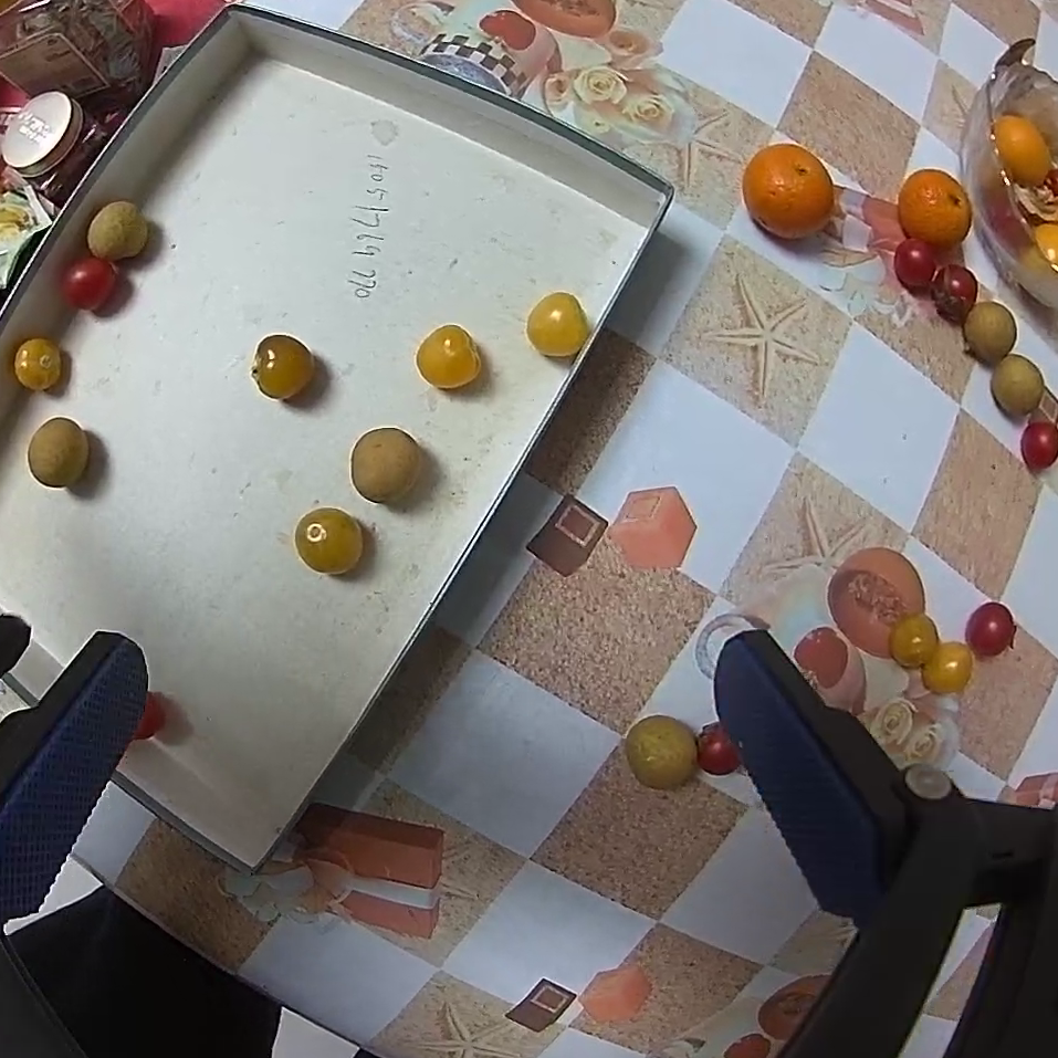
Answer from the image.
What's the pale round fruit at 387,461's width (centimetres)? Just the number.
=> 2.4
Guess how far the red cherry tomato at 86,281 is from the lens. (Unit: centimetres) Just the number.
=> 25.3
